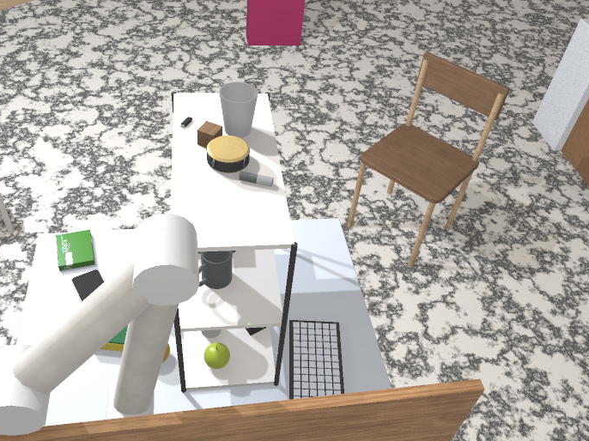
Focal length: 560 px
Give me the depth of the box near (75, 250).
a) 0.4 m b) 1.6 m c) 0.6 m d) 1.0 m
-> b) 1.6 m
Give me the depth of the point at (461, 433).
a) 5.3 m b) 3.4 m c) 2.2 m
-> c) 2.2 m
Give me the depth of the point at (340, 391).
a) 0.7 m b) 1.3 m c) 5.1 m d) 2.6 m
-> b) 1.3 m
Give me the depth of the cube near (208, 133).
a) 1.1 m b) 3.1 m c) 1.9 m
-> a) 1.1 m
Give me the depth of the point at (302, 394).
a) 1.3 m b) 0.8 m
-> a) 1.3 m
